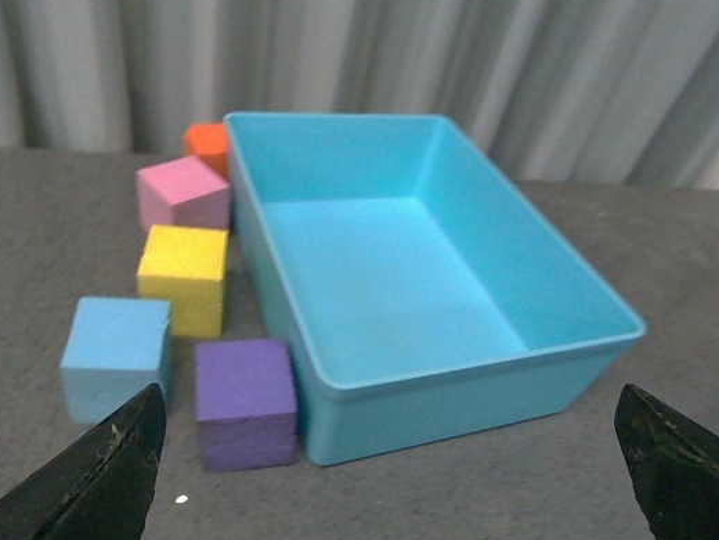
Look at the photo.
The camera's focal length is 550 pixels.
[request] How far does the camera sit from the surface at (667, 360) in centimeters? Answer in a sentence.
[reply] Relative to the camera, the surface at (667, 360) sits at a depth of 52.5 cm.
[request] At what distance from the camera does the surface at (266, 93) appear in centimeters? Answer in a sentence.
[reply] The image puts the surface at (266, 93) at a depth of 67.5 cm.
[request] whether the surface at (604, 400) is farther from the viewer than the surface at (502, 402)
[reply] yep
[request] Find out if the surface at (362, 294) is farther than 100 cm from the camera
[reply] nope
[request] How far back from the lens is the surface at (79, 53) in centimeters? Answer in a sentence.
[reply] In this image, the depth of the surface at (79, 53) is roughly 53.4 cm.
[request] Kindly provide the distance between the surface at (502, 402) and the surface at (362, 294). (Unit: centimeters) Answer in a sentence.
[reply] From the surface at (502, 402) to the surface at (362, 294) it is 17.0 cm.
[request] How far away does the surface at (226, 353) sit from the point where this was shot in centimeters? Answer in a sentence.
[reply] Measured from the camera, the surface at (226, 353) is 34.3 cm away.
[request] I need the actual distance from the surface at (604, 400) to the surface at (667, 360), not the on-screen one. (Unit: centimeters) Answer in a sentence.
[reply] Measured in 3D, the distance from the surface at (604, 400) to the surface at (667, 360) is 10.8 cm.
